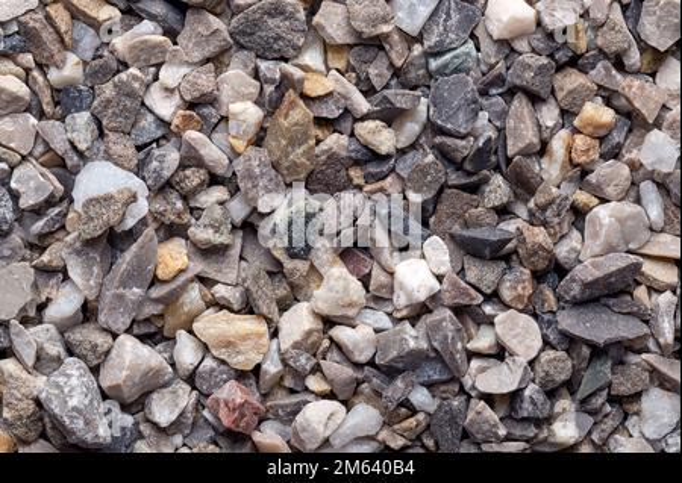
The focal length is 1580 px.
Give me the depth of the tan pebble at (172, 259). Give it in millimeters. 393 millimeters.
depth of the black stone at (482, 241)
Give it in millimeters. 390 millimeters.
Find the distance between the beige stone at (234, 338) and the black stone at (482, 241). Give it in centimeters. 6.6 centimeters.
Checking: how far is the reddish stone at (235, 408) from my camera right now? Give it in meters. 0.385 meters.
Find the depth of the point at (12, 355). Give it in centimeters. 39.1 centimeters.
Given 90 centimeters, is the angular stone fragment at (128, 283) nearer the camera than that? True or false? True.
